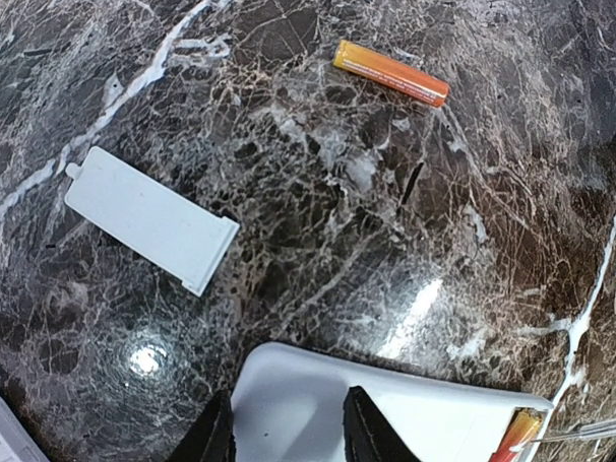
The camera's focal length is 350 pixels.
Input: Does the end effector need a leftward or rightward shift to align with the orange battery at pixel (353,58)?
Output: Right.
Input: How far ahead of the fingertips is the orange battery, measured along the gripper's pointing direction?
Output: Roughly 2.4 in.
